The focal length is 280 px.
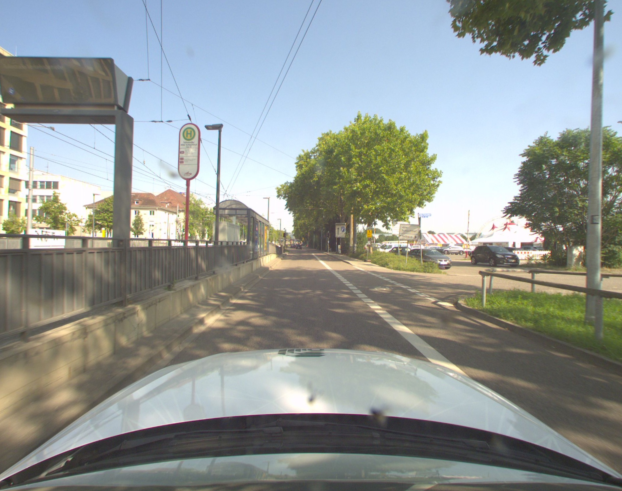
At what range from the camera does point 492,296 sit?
7.04m

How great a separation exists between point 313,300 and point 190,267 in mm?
3092

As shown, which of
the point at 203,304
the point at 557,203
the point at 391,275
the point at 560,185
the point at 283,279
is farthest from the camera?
the point at 560,185

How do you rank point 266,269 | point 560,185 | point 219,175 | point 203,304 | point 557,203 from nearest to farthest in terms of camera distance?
point 203,304, point 219,175, point 266,269, point 557,203, point 560,185

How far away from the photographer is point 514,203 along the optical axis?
21.2 m

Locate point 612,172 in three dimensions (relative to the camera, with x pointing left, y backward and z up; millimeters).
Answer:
(-19842, -19668, 4775)

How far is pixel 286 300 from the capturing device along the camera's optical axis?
7.29 meters

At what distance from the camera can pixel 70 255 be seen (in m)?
15.6

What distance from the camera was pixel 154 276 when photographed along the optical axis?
472cm

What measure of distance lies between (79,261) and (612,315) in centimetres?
2196

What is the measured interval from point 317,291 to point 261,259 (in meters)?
8.95

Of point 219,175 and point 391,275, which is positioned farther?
point 391,275

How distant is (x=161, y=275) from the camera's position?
4.94 meters

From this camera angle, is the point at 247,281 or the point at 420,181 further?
the point at 420,181

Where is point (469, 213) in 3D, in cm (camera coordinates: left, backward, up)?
(-1788, -3301, 357)

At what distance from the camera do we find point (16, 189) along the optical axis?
145 feet

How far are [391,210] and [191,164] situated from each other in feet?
56.7

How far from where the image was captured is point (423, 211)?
18013 mm

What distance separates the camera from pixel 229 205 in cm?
1368

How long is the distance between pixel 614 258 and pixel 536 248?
1642 cm

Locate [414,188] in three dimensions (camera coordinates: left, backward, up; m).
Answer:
(-8.68, -24.44, 4.77)

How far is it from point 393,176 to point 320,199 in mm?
21538

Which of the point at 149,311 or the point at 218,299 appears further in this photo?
the point at 218,299
